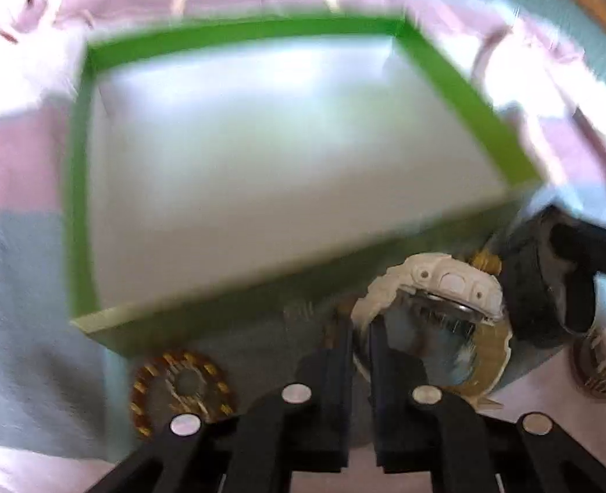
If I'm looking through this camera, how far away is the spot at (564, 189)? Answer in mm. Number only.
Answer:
295
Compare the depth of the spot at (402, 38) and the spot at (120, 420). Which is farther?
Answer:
spot at (402, 38)
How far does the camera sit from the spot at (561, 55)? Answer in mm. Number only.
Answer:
447
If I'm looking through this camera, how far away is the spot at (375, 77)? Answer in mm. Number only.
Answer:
314
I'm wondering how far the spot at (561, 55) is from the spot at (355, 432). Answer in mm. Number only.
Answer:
674
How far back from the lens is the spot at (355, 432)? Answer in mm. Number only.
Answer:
176
